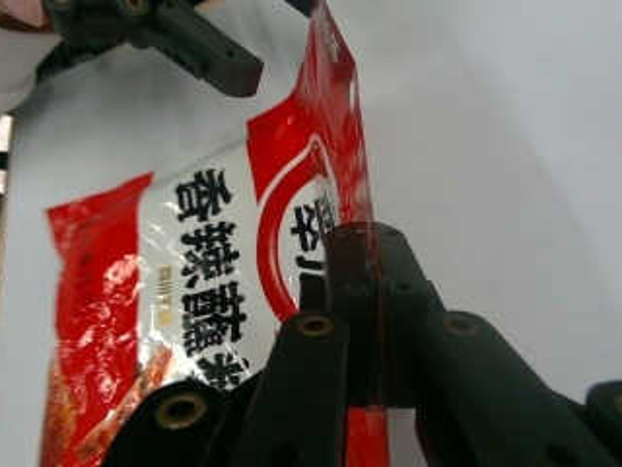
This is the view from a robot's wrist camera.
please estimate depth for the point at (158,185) 8.3 in.
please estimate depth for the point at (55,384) 7.0 in.
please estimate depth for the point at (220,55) 6.2 in.
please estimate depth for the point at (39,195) 10.1 in.
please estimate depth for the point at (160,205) 8.0 in.
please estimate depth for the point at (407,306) 3.1 in.
